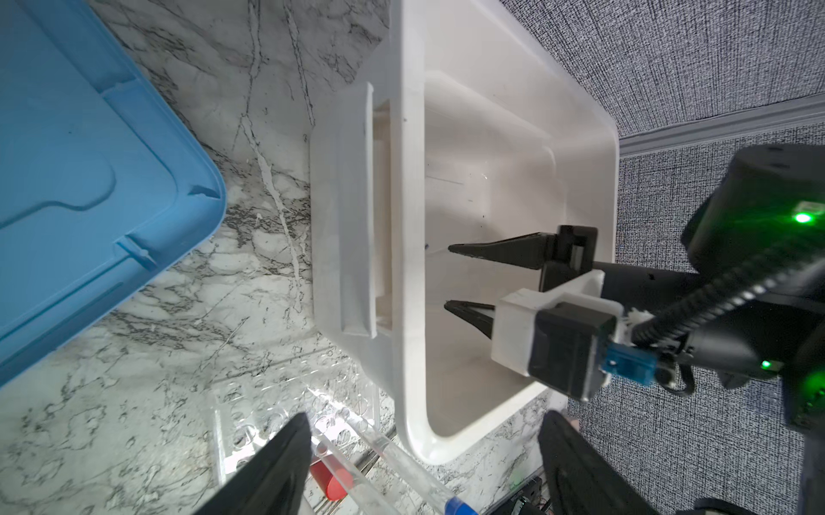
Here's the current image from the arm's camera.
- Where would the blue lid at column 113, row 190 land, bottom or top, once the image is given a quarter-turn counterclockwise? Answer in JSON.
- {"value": "bottom"}
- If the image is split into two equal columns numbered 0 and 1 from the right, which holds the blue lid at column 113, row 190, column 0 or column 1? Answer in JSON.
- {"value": "column 1"}
